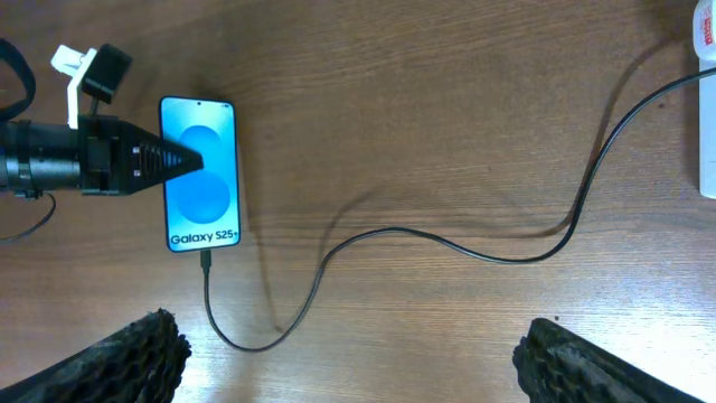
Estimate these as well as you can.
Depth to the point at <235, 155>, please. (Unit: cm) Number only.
40.2
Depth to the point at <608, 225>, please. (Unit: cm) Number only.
31.4
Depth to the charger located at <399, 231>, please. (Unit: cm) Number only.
37.0
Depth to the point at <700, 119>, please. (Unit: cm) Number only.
28.2
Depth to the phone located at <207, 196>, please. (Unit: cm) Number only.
38.4
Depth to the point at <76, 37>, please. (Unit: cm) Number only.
47.7
